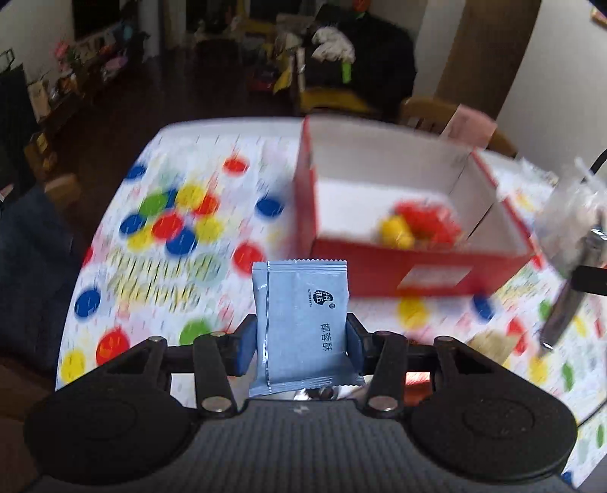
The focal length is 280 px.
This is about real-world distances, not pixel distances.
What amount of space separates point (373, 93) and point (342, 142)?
5.586 feet

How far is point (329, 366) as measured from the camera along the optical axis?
134 mm

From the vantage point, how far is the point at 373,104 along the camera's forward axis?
5.890ft

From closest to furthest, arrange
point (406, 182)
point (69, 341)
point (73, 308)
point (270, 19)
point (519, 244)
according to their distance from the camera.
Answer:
1. point (69, 341)
2. point (73, 308)
3. point (519, 244)
4. point (406, 182)
5. point (270, 19)

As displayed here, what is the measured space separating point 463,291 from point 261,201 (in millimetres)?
297

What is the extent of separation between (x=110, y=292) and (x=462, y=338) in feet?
1.400

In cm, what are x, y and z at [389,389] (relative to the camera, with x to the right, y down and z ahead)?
(2.3, 3.6, 6.6)

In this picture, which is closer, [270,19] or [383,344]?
[383,344]

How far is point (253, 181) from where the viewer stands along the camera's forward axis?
0.416 m

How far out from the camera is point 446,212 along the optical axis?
38.4 centimetres

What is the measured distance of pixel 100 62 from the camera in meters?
2.032

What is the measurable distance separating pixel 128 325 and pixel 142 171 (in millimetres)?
272

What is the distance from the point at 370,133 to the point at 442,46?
2041 mm

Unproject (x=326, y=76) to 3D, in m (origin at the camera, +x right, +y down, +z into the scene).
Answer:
(0.174, -1.162, 1.607)

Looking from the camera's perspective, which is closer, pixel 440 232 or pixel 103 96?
pixel 440 232

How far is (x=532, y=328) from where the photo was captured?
0.309 m

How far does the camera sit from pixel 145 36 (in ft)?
9.153

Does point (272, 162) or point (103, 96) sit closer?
point (272, 162)

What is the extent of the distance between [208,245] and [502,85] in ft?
9.325

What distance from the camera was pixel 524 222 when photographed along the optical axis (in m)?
0.459

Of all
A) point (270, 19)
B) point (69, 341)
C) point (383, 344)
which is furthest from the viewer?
point (270, 19)

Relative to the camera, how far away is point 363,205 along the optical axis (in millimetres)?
411

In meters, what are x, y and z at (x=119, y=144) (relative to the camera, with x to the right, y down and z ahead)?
(-1.302, -0.778, 1.639)
